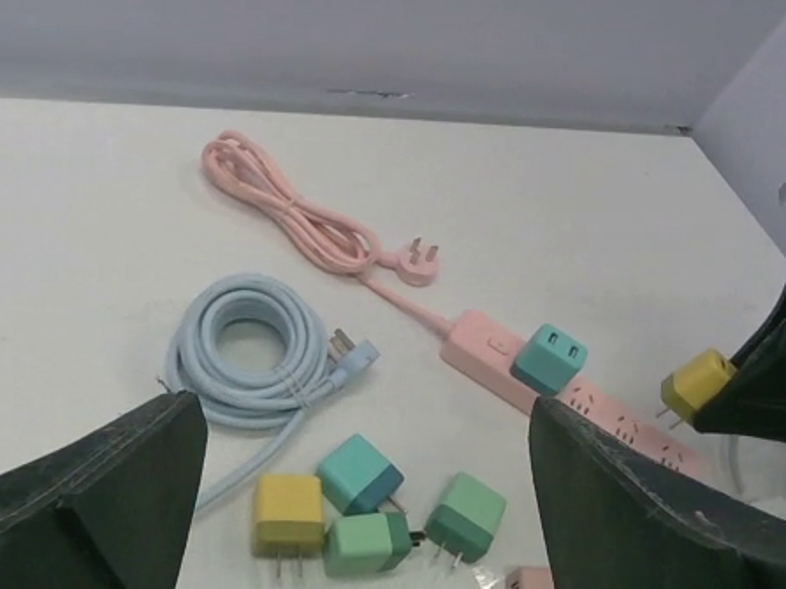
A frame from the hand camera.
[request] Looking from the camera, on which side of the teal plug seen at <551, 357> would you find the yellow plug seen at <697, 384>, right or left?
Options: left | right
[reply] right
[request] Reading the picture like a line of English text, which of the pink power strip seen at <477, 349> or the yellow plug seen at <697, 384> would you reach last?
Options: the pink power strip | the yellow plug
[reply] the yellow plug
